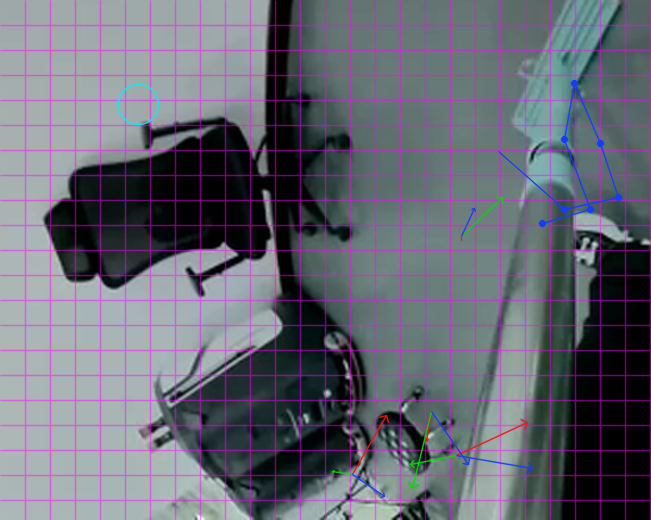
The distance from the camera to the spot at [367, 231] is 4.9 feet.
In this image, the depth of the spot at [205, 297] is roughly 6.9 feet.
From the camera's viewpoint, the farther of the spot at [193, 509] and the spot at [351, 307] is the spot at [193, 509].
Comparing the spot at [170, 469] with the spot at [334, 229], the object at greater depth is the spot at [170, 469].
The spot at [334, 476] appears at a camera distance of 8.0 feet.
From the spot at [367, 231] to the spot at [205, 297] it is 3.5 feet.
